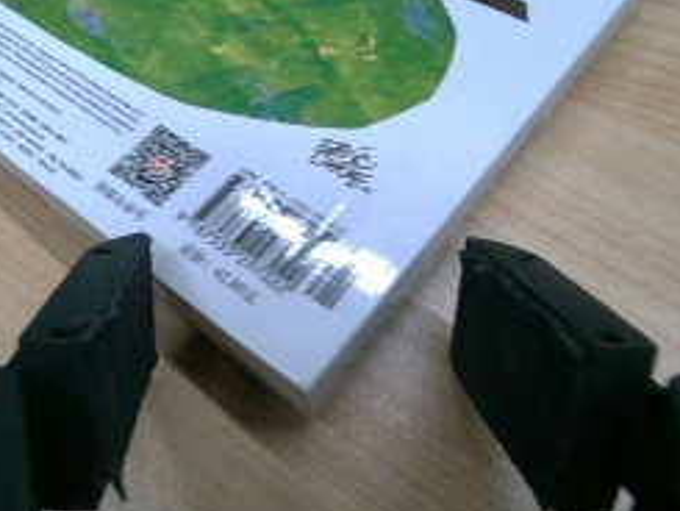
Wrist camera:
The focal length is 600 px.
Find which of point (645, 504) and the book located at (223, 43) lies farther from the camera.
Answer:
book located at (223, 43)
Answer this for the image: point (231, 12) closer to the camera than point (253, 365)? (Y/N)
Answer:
N
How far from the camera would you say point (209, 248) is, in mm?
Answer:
98
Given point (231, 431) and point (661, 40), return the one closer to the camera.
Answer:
point (231, 431)
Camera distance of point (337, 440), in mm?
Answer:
105
